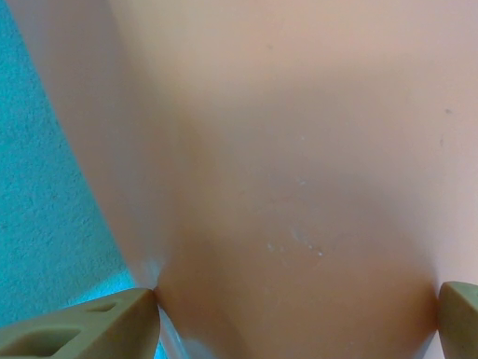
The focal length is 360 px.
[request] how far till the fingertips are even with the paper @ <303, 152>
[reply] Estimated 0.8 inches.
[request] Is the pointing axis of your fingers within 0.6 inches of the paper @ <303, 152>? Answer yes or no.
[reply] No
